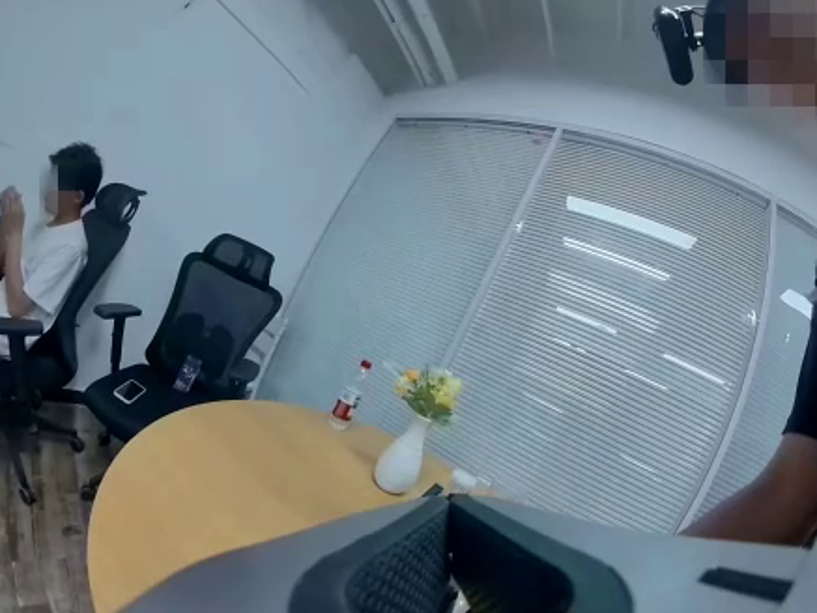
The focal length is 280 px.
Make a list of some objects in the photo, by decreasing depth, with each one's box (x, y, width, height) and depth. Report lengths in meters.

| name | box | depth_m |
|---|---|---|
| black office chair | [84, 235, 198, 210] | 1.104 |
| clear plastic bottle | [329, 359, 43, 71] | 0.827 |
| yellow flower | [434, 378, 28, 33] | 0.672 |
| white vase | [374, 415, 56, 78] | 0.626 |

